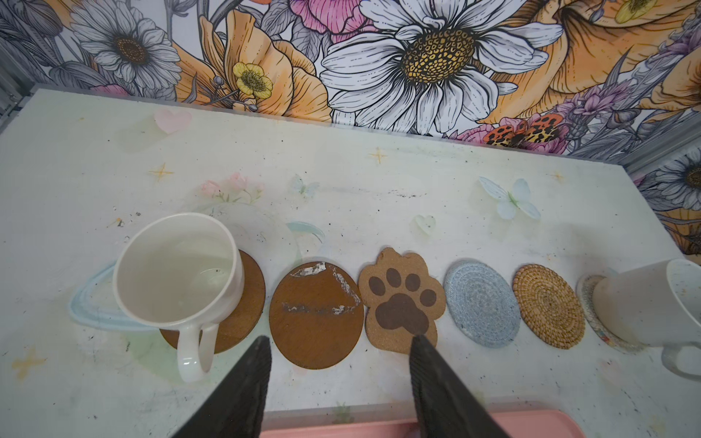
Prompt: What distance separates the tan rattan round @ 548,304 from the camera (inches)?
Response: It's roughly 14 inches from the lens.

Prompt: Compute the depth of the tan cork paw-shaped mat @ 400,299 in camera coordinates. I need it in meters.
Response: It's about 0.31 meters away.

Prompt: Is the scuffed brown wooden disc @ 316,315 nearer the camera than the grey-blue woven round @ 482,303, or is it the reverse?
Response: The scuffed brown wooden disc, it seems.

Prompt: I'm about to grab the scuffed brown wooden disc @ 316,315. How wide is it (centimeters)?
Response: I'd say 11 centimeters.

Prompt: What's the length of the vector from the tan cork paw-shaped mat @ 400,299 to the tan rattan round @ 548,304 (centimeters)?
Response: They're about 22 centimeters apart.

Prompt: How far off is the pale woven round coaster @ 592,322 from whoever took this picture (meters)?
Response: Looks like 0.35 meters.

